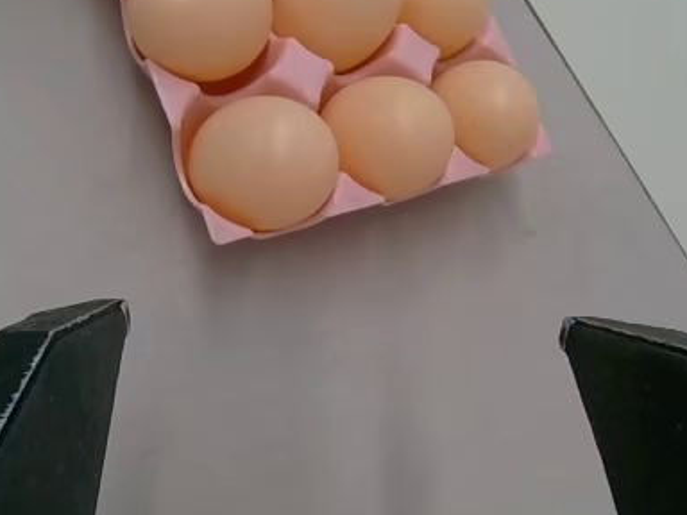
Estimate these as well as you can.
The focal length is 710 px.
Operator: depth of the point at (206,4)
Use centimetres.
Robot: That's 19.9 centimetres.
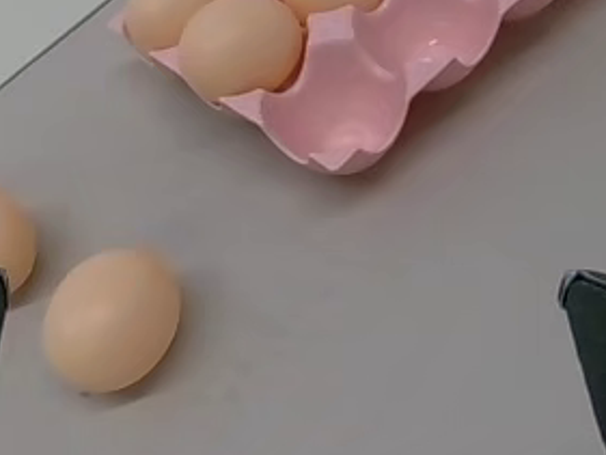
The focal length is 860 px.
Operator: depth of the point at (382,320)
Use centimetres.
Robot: That's 25.9 centimetres.
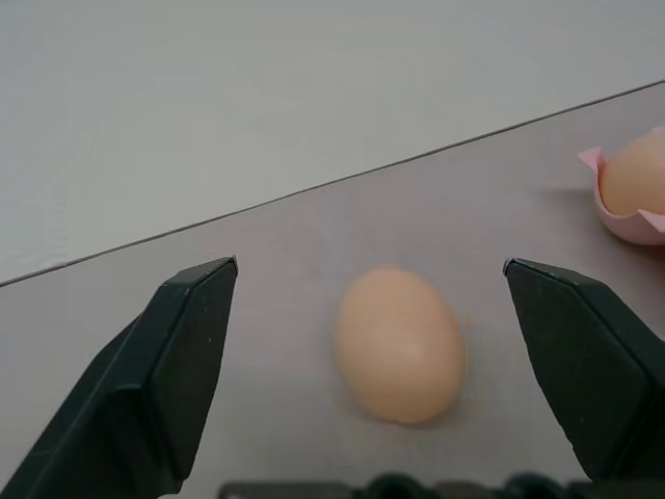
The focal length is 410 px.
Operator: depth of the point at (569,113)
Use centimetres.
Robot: That's 24.0 centimetres.
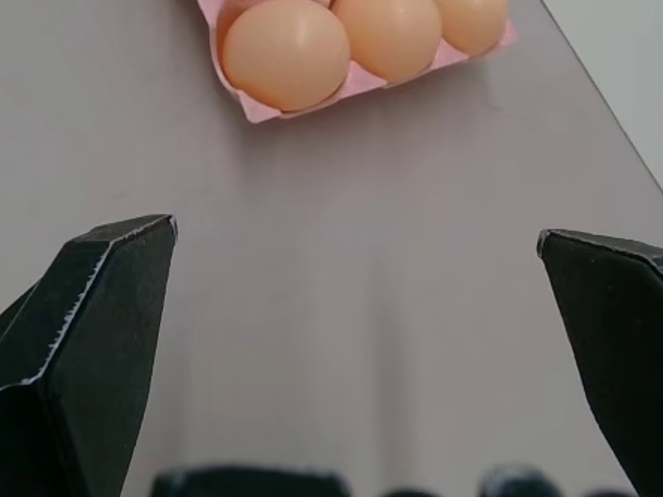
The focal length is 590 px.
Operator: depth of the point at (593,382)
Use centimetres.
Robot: That's 8.9 centimetres.
